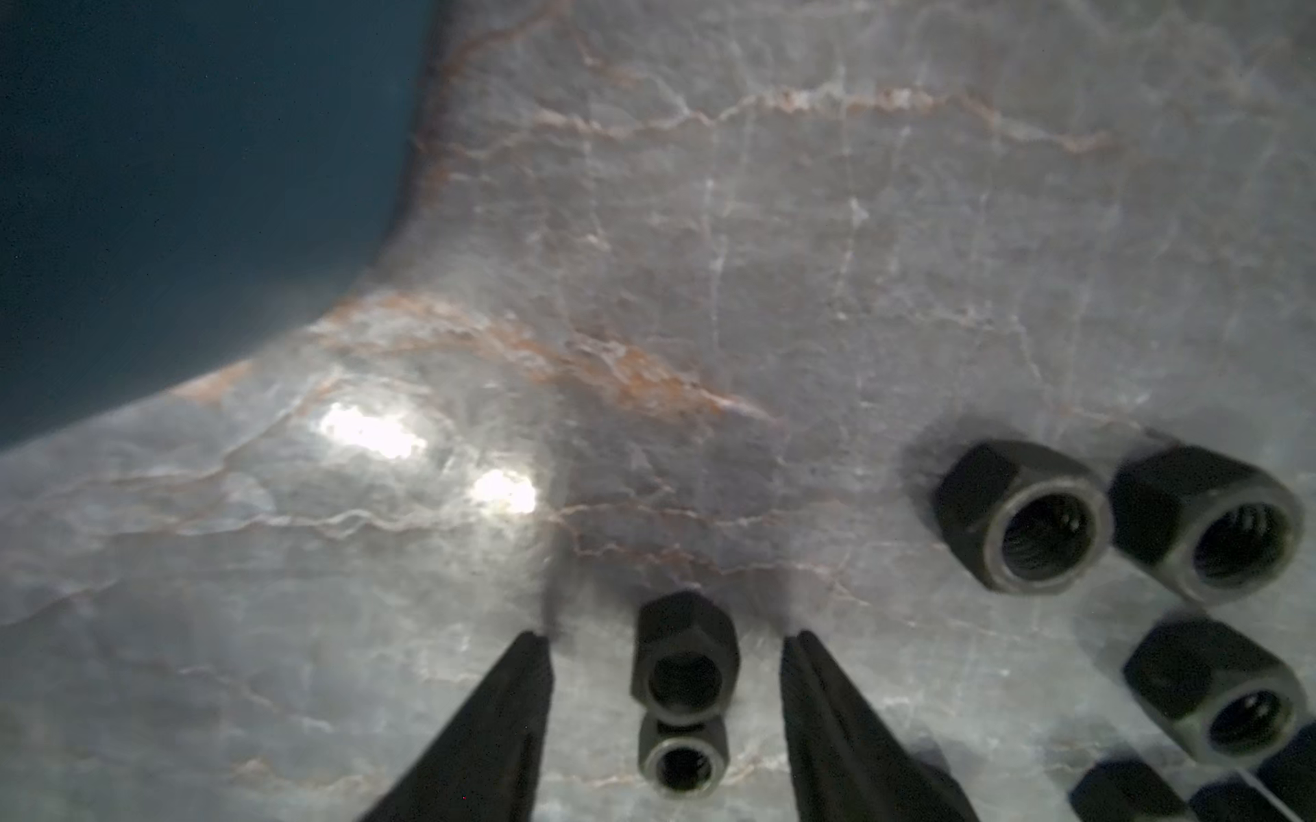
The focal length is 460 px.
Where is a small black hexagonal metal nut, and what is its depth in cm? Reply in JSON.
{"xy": [687, 649], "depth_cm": 8.7}
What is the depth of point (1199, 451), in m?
0.088
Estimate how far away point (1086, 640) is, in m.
0.102
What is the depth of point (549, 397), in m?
0.085
